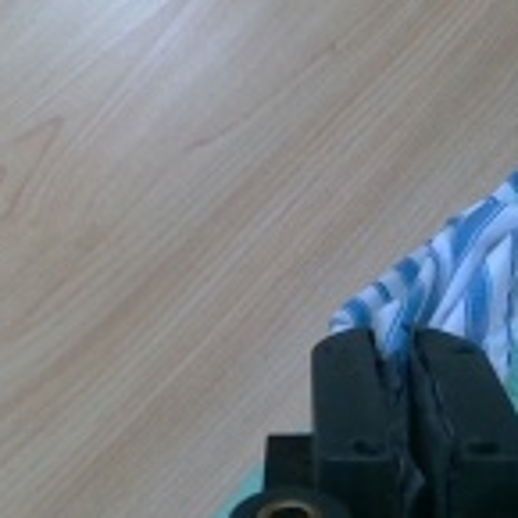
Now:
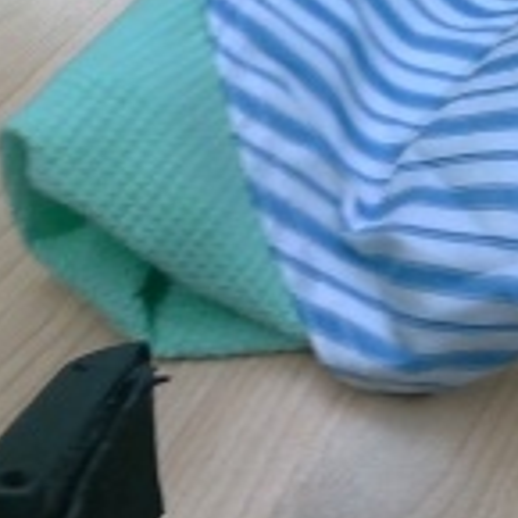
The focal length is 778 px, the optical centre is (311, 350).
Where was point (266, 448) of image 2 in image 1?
out of view
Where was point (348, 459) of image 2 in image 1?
out of view
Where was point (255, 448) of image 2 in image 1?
out of view
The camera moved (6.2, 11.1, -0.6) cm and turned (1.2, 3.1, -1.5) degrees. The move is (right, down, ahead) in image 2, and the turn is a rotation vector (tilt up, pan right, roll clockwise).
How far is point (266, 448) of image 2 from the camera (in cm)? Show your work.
Same point in image 1: out of view, so can't triangulate
Depth by eye ≈ 15.3 cm
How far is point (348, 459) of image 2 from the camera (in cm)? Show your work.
Same point in image 1: out of view, so can't triangulate
Depth by eye ≈ 15.1 cm
